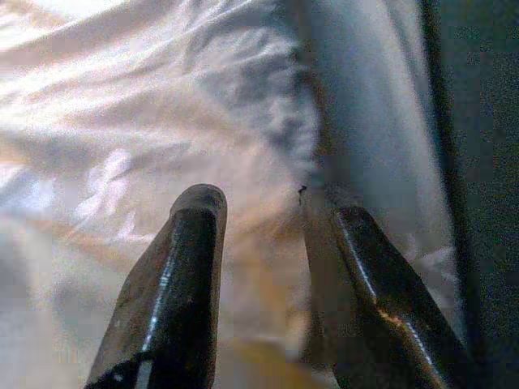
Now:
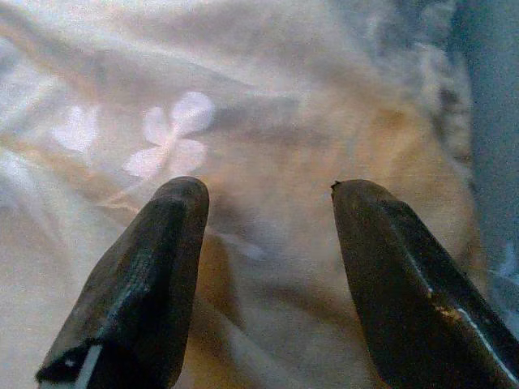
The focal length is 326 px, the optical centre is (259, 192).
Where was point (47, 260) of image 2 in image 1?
[17, 286]
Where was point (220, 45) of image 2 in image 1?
[135, 120]
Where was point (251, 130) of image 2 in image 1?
[159, 167]
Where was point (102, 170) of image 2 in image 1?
[57, 216]
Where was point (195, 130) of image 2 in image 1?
[119, 173]
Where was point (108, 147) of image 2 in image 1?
[61, 201]
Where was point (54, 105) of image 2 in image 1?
[21, 183]
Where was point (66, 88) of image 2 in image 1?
[30, 170]
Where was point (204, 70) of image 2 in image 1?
[126, 137]
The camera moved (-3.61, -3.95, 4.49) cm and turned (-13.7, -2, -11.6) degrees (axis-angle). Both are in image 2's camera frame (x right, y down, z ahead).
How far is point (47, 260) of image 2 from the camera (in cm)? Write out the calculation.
Match in image 1: (17, 286)
Lens distortion: small
Without the rotation = (17, 286) rotated by (13.7, 2, 11.6) degrees = (33, 158)
Parallax in y = 158 - 260 = -102 px
Pixels from centre = 158 - 192 = -34 px
Depth = (focal length * move down - pixels from centre * move ahead) / parallax = (326 * (-3.95) - (-34) * 4.49) / (-102) = (-1287.7 - (-152.66)) / (-102) = -1135.04 / (-102) = 11.1 cm
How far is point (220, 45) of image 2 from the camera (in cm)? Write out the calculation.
Match in image 1: (135, 120)
Lens distortion: small
Without the rotation = (135, 120) rotated by (13.7, 2, 11.6) degrees = (163, 9)
Parallax in x = 163 - 220 = -57 px
Pixels from centre = 163 - 259 = -96 px
Depth = (focal length * move right - pixels from centre * move ahead) / parallax = (326 * (-3.61) - (-96) * 4.49) / (-57) = (-1176.86 - (-431.04)) / (-57) = -745.82 / (-57) = 13.1 cm
